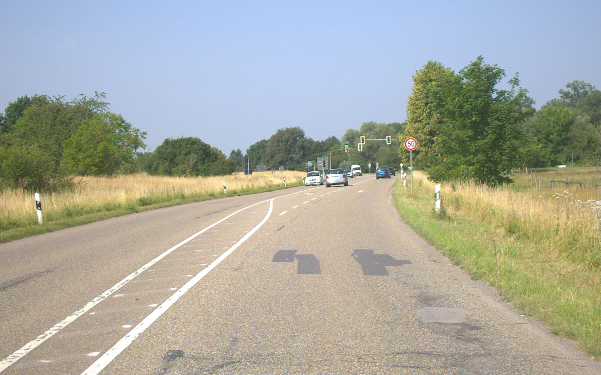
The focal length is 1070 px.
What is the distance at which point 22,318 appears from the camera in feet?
36.0

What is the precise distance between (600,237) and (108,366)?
11.7m

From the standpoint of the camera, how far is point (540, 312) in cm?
1115

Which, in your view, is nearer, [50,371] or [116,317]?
[50,371]

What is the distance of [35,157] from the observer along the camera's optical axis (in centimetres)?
7564

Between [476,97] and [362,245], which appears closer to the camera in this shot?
[362,245]

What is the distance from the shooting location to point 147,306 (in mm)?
11891

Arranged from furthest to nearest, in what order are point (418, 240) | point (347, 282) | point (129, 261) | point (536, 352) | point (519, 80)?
point (519, 80), point (418, 240), point (129, 261), point (347, 282), point (536, 352)

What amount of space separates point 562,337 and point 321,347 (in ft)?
7.68

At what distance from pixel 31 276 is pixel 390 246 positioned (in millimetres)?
7956

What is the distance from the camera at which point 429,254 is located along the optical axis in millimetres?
19214

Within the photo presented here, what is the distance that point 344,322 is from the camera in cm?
1074

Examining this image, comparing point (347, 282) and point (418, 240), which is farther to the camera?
point (418, 240)

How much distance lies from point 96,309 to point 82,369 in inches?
139

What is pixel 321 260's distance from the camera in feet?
58.0

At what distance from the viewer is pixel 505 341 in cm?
978

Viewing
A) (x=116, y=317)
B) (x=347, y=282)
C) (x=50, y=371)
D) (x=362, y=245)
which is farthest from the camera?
(x=362, y=245)

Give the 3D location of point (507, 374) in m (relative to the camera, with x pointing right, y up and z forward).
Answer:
(1.60, -1.45, 8.22)

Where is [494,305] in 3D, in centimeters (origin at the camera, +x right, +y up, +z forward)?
(224, -139, 1227)

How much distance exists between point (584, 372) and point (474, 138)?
39.9 meters

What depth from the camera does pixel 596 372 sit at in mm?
8238

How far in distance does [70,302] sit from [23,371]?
4.21 metres

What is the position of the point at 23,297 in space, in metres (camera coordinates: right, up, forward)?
(-3.27, -1.34, 12.74)
